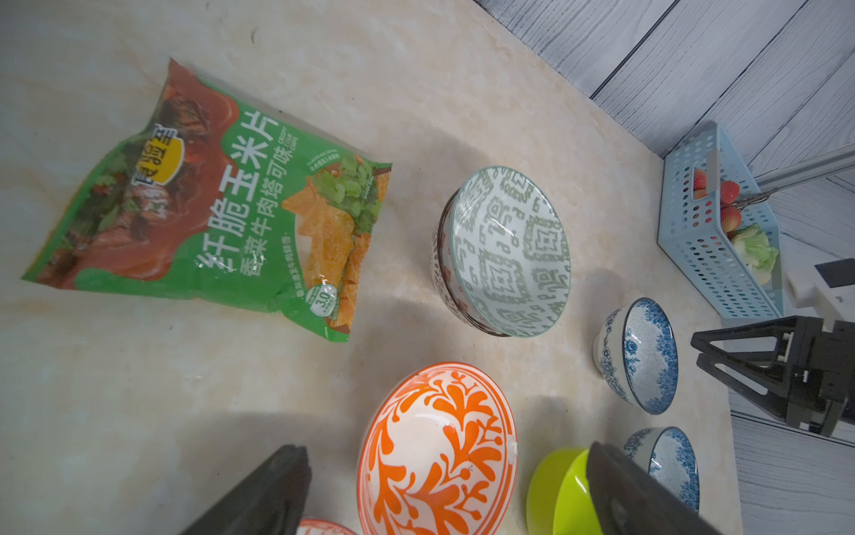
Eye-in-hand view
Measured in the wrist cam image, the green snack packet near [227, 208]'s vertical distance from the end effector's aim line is 48 mm up.
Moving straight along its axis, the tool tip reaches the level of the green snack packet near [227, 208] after 94 mm.
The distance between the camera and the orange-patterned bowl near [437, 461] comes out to 225 mm.
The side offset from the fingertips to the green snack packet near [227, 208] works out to 110 mm left.
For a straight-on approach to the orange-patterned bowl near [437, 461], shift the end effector 1 mm right and 127 mm down.
